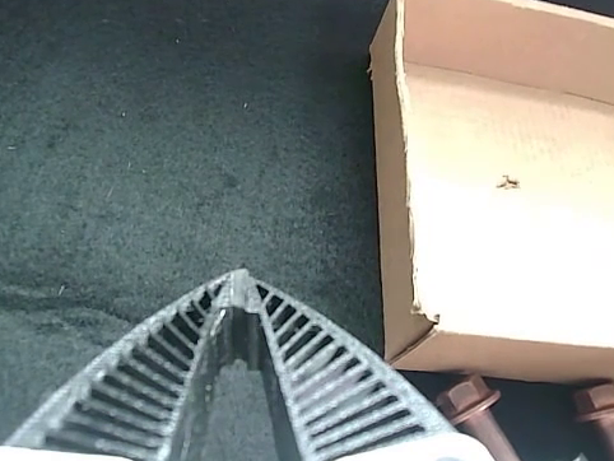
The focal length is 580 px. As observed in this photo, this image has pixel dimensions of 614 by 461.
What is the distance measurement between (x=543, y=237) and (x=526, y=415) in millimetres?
80

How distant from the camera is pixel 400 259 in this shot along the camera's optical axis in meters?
0.202

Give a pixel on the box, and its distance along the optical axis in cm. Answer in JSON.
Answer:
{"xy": [535, 184], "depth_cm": 26.5}

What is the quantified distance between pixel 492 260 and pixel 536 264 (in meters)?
0.020

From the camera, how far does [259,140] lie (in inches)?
9.51

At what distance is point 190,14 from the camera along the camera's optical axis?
0.272 metres

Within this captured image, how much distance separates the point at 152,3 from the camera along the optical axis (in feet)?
0.881

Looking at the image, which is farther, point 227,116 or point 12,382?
point 227,116

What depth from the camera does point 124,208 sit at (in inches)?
8.23

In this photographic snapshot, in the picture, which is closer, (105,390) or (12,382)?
(105,390)

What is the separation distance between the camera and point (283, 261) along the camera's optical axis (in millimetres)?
214

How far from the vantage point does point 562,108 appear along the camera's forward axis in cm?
29.6

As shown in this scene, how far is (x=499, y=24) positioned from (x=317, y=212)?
126 mm

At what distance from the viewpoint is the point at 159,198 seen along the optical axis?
21.5 cm

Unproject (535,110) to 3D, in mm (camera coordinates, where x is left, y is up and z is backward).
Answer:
(-114, 60, -290)

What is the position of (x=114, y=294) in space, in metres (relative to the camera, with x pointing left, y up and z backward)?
(0.064, -0.021, -0.191)

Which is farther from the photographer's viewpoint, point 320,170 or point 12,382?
point 320,170
